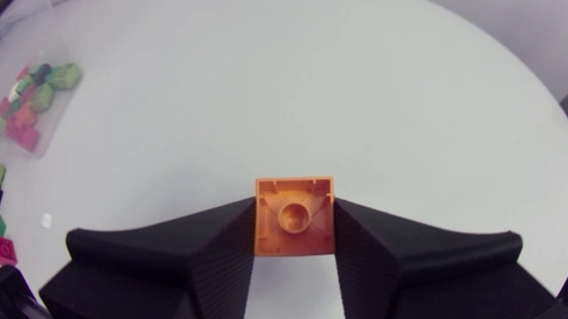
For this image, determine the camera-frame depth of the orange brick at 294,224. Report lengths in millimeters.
104
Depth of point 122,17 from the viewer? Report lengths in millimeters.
330
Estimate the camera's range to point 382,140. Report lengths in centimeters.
22.1
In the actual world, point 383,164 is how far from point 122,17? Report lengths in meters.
0.444
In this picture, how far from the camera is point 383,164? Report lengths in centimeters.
21.2
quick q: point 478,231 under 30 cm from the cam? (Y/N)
Y
